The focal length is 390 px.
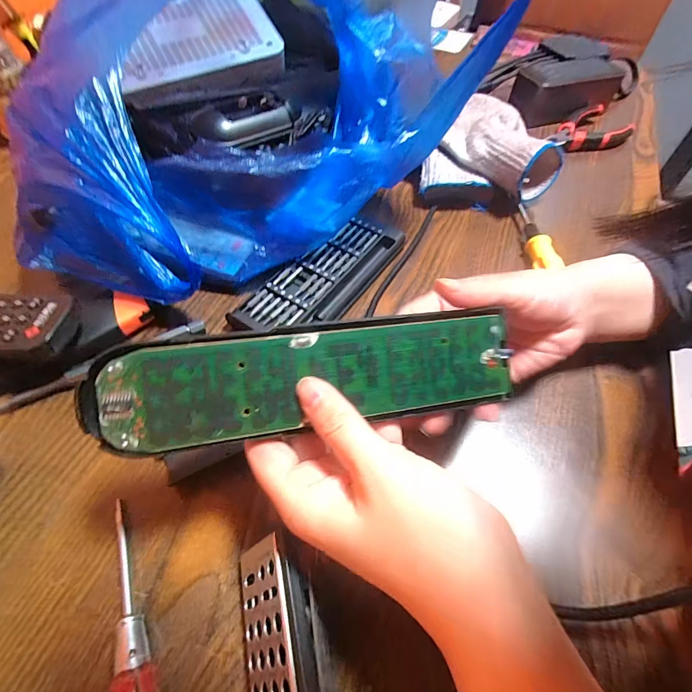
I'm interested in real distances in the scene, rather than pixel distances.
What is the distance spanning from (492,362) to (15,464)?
0.899 feet

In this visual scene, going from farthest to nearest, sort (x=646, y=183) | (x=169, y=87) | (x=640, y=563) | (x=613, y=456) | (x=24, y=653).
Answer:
(x=646, y=183), (x=169, y=87), (x=613, y=456), (x=640, y=563), (x=24, y=653)

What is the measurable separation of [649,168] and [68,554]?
24.00 inches

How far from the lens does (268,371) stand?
16.9 centimetres

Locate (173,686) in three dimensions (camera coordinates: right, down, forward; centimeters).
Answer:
(-7.6, 15.0, 17.2)

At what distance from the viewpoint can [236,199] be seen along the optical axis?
0.945 ft

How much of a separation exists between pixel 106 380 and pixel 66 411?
0.13m

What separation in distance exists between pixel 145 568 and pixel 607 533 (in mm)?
248

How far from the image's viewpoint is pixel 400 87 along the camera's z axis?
1.002ft

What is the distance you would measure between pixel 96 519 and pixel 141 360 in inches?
4.56

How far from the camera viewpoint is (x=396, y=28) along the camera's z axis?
11.96 inches

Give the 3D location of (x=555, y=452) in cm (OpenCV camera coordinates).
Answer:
(13.1, 6.7, 24.5)

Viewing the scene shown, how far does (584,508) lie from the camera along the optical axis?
0.738 ft

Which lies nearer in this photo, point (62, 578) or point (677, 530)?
point (62, 578)

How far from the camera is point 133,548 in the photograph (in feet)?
0.67

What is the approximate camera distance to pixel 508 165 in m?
0.36

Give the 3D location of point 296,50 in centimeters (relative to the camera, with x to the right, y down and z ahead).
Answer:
(-4.9, -29.7, 39.4)

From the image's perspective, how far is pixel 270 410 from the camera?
0.17 meters

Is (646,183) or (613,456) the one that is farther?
(646,183)

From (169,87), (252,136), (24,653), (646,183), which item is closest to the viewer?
(24,653)

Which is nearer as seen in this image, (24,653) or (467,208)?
(24,653)

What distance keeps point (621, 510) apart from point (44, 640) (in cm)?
30.4

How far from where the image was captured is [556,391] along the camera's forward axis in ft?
0.89
